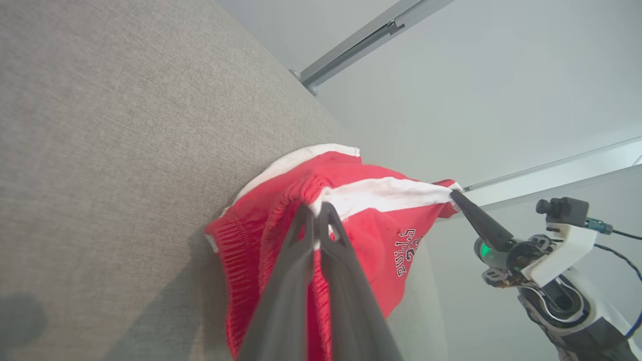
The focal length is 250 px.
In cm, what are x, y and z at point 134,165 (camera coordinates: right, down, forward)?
(-9.5, -1.3, 12.5)

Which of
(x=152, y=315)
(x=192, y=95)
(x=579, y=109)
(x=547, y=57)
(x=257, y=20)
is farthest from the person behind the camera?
(x=579, y=109)

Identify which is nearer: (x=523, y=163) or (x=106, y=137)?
(x=106, y=137)

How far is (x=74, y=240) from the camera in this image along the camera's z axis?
0.097 m

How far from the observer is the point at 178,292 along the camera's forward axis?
0.410ft

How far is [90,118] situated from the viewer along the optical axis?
115 millimetres

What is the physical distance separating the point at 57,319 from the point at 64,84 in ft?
0.339

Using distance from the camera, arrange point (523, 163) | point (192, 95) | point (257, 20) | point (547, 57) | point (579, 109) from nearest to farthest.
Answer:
point (192, 95) < point (257, 20) < point (547, 57) < point (579, 109) < point (523, 163)

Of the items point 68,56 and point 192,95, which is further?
point 192,95

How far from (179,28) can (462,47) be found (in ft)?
2.177

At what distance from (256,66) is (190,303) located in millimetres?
237

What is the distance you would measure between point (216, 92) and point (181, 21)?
0.203 ft

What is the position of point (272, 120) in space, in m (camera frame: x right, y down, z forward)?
(-0.048, -0.072, 0.250)

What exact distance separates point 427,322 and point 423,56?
2.066 feet

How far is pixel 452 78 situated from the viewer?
0.683 meters

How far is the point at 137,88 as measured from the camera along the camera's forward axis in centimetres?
14.0

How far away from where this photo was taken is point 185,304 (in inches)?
4.95

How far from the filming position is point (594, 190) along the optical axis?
0.804m

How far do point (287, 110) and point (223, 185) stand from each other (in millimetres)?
151

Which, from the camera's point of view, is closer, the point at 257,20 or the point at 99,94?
the point at 99,94

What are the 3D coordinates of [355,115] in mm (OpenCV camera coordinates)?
(114, -243, 793)

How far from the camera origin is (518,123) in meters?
0.820

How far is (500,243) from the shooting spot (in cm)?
25.9
